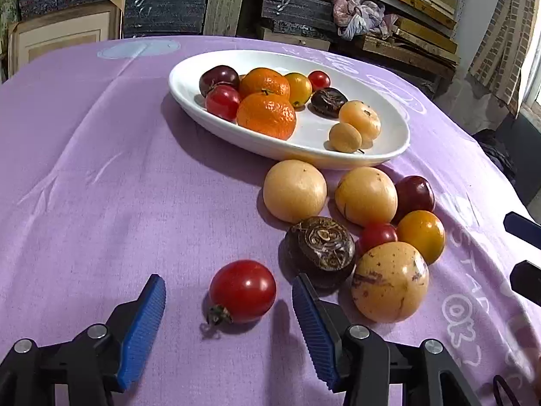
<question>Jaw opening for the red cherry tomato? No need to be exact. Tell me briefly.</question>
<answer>Looks like 0.03 m.</answer>
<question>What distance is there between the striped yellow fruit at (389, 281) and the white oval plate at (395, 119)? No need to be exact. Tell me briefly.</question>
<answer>approx 0.22 m</answer>
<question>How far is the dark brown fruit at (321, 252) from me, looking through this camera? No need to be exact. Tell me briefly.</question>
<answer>0.13 m from the camera.</answer>
